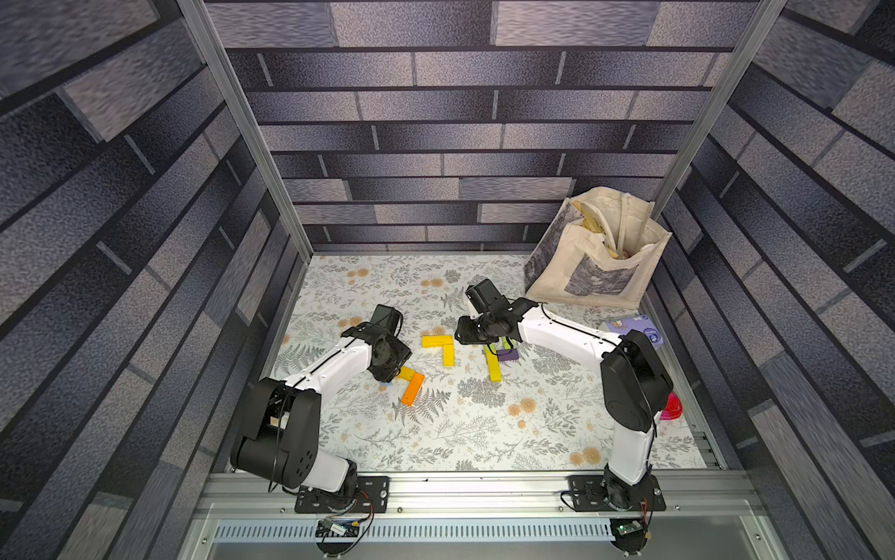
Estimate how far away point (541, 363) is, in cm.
96.3
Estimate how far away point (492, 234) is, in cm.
122.1
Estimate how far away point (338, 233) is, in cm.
120.8
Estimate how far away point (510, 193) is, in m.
1.094
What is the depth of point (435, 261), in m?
1.221
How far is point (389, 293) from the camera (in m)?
1.126
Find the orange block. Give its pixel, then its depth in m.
(412, 391), 0.908 m
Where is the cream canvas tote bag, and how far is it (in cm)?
(602, 247), 87.4 cm
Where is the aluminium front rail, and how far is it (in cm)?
(517, 495), 76.9 cm
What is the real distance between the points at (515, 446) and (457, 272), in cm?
58.4
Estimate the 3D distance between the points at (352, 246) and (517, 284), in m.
0.620
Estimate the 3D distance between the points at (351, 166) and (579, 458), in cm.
99.8
